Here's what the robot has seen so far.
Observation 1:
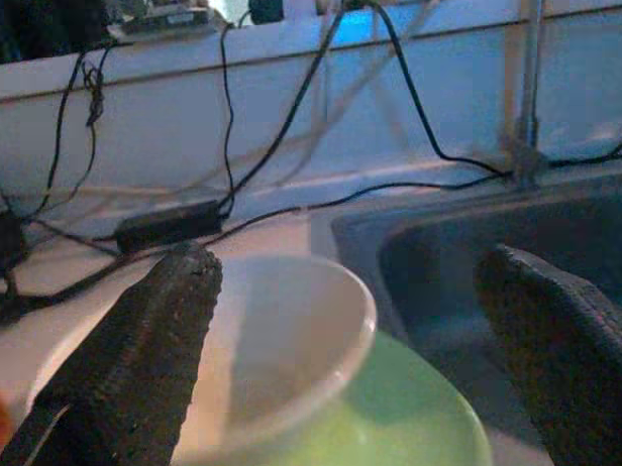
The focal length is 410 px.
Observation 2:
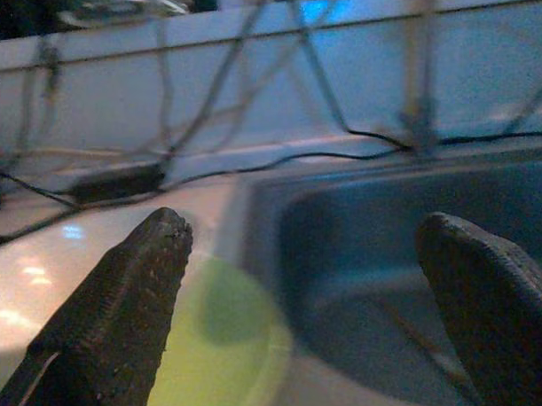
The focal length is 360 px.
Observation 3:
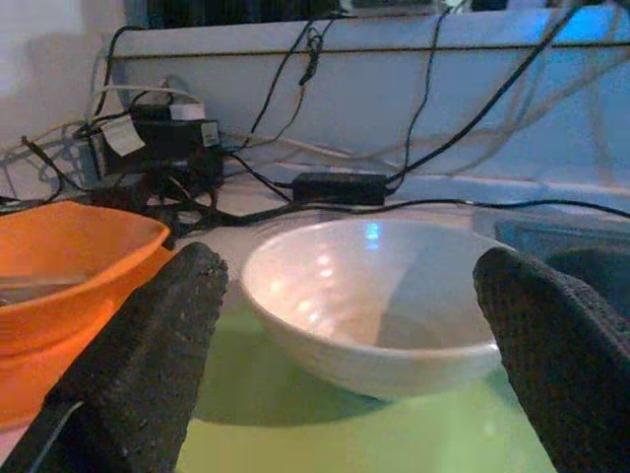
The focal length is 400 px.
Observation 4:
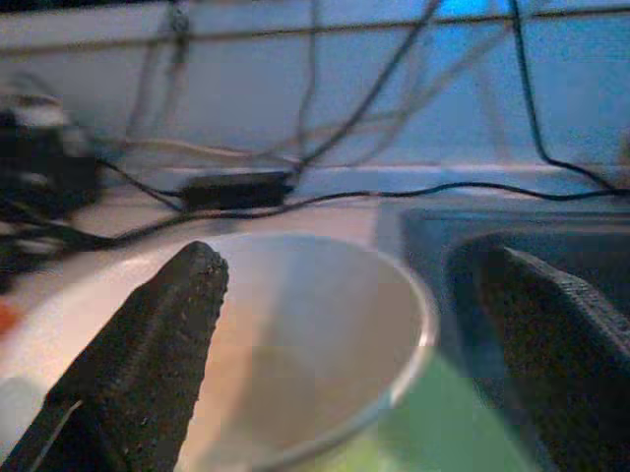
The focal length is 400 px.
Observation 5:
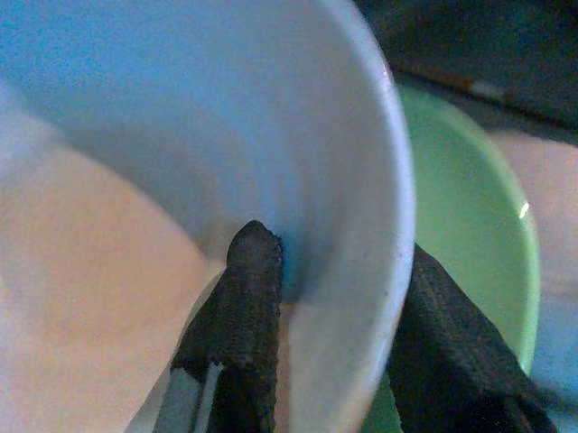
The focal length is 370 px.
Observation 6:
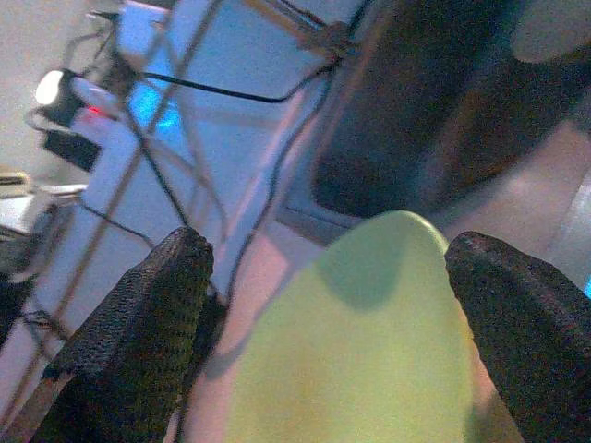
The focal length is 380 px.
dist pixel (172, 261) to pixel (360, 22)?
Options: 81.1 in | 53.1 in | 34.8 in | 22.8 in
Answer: 22.8 in
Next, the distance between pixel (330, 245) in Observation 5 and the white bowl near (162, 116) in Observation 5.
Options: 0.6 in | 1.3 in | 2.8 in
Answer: 2.8 in
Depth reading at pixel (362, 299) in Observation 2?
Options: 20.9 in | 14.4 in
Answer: 20.9 in
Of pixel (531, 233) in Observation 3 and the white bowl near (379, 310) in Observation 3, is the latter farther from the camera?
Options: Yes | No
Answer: No
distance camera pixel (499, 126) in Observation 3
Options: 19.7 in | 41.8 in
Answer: 19.7 in
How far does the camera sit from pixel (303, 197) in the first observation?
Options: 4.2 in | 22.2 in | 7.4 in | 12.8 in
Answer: 22.2 in
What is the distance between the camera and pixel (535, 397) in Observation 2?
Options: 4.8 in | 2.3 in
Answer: 2.3 in
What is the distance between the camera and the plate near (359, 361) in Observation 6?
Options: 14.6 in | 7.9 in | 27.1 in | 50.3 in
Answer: 7.9 in
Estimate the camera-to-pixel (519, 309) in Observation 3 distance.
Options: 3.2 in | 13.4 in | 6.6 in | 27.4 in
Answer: 3.2 in
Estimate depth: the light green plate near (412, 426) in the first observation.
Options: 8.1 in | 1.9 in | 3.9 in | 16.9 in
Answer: 8.1 in
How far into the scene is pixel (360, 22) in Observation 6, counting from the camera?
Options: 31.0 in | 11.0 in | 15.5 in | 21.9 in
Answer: 21.9 in
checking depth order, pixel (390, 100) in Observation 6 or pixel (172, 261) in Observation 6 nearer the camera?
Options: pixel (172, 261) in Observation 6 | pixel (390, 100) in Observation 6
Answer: pixel (172, 261) in Observation 6
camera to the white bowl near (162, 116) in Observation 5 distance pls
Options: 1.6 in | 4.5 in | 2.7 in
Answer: 4.5 in
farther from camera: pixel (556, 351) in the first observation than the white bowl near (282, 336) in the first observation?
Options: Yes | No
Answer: No
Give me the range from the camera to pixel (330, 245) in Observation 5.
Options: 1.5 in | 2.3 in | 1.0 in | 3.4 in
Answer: 3.4 in
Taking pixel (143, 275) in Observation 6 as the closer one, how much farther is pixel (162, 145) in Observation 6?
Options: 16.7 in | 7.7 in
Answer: 16.7 in
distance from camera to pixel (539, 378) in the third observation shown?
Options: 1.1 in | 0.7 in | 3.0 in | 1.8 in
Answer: 3.0 in
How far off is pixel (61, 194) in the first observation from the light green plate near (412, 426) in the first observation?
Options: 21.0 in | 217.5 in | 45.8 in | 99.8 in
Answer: 21.0 in
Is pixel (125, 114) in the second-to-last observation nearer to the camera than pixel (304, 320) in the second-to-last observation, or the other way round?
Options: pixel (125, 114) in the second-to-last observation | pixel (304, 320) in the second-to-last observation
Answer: pixel (304, 320) in the second-to-last observation
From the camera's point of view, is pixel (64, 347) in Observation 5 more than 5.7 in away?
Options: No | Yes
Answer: No
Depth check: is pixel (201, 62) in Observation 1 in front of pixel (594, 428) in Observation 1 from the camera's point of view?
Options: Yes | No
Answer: No
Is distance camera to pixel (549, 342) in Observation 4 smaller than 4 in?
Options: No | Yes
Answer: Yes
